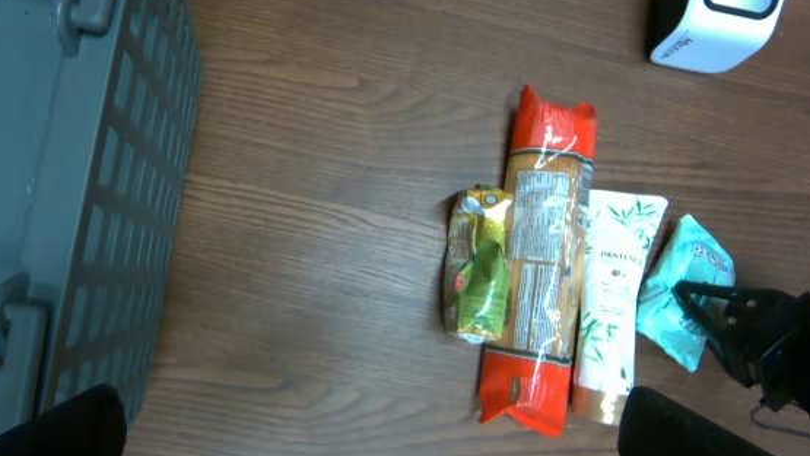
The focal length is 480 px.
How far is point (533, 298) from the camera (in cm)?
40.9
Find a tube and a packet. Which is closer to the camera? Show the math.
Tube: at (628, 214), depth ≈ 44.1 cm
Packet: at (475, 265), depth ≈ 39.6 cm
Compare the depths: 39.6 < 44.1
Closer: packet
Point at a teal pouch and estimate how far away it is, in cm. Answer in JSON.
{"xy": [695, 259], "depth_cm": 44.6}
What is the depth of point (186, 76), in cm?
34.1
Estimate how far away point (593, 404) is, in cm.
40.3
